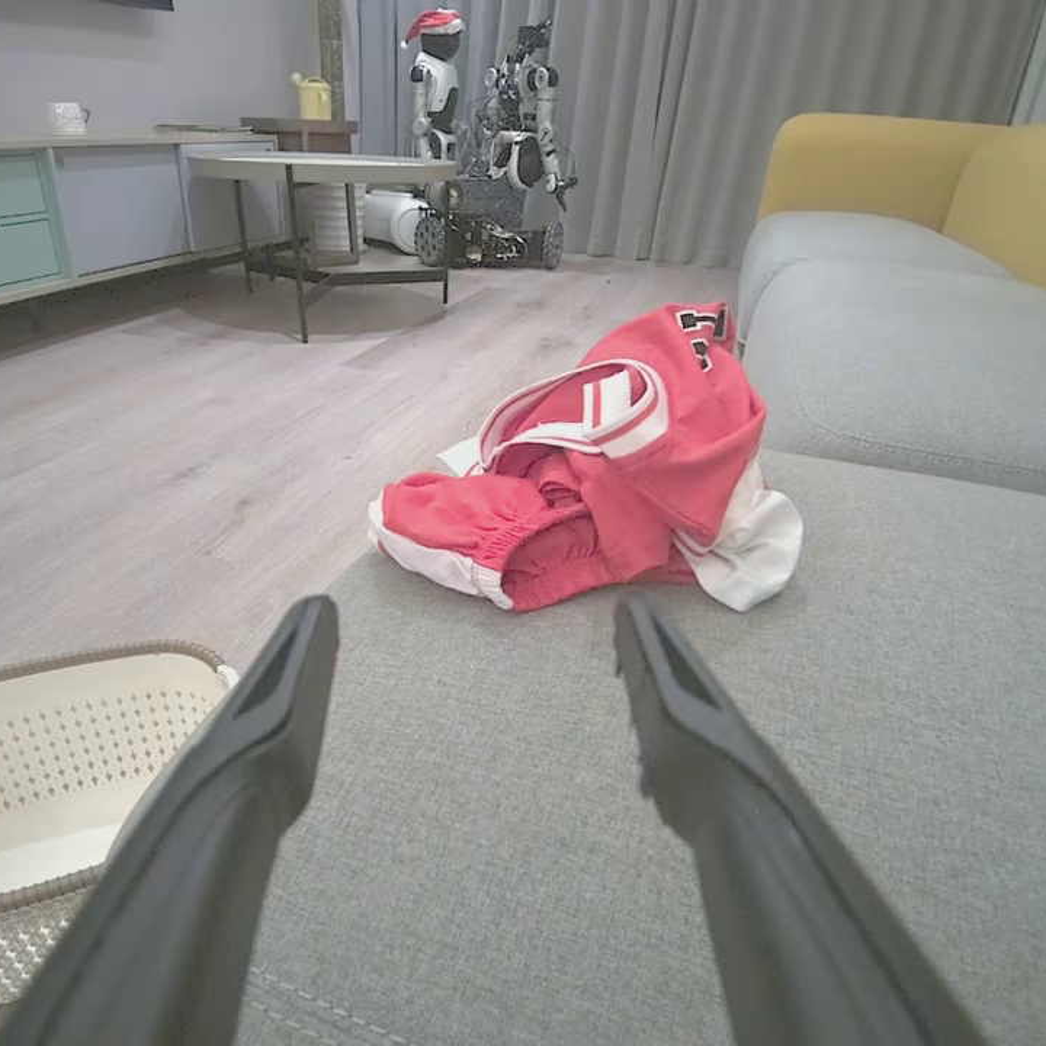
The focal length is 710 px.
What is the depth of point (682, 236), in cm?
354.1
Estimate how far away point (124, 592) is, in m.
0.967
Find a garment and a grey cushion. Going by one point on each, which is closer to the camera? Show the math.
Garment: at (609, 491), depth ≈ 32.6 cm
Grey cushion: at (931, 372), depth ≈ 74.3 cm
Compare the depths: 32.6 < 74.3
Closer: garment
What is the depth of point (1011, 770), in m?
0.252
